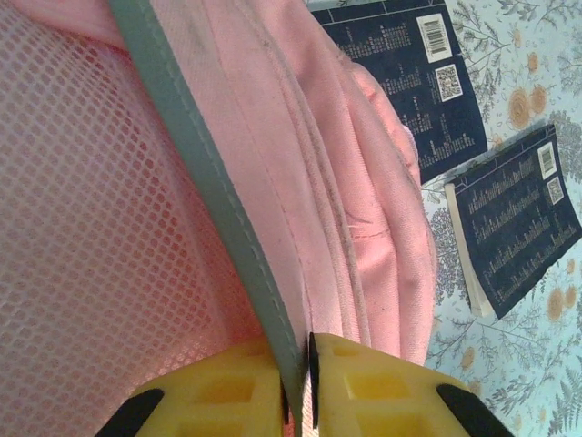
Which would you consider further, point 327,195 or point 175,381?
point 327,195

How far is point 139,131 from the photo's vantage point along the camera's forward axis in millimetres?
84

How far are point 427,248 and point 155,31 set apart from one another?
137 mm

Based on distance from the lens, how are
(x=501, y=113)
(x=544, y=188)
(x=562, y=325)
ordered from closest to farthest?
(x=501, y=113)
(x=544, y=188)
(x=562, y=325)

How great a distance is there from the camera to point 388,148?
0.152 m

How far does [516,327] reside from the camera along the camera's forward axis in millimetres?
374

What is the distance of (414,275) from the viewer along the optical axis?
15.9cm

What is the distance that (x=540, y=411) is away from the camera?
41.3 centimetres

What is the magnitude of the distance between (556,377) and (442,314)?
0.255m

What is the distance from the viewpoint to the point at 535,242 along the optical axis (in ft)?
1.152

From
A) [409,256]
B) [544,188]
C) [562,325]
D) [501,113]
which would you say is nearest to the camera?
[409,256]

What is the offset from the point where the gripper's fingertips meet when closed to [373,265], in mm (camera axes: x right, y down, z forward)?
(33, -14, 63)

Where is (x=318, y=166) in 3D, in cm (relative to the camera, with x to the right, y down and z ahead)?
(0.9, -2.0, 13.5)

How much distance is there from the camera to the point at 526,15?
1.156ft

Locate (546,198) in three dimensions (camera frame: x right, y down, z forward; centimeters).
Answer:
(26.7, -2.2, 37.0)

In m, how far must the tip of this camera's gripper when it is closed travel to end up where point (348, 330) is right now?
0.047

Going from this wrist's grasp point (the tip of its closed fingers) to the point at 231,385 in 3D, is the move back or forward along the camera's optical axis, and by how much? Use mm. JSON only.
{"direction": "back", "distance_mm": 22}

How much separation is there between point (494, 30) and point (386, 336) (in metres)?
0.317

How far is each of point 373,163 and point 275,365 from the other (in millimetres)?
101

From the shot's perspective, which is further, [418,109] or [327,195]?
[418,109]

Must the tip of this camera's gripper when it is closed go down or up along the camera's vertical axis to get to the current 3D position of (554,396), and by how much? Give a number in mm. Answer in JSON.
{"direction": "down", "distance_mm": 183}

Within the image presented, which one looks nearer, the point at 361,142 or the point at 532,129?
the point at 361,142

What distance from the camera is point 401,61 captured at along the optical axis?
248 mm

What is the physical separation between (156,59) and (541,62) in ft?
1.446

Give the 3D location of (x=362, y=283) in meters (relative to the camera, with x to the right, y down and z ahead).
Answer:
(0.030, 0.028, 0.155)

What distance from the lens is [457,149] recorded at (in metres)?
0.274

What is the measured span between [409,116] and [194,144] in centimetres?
21.3
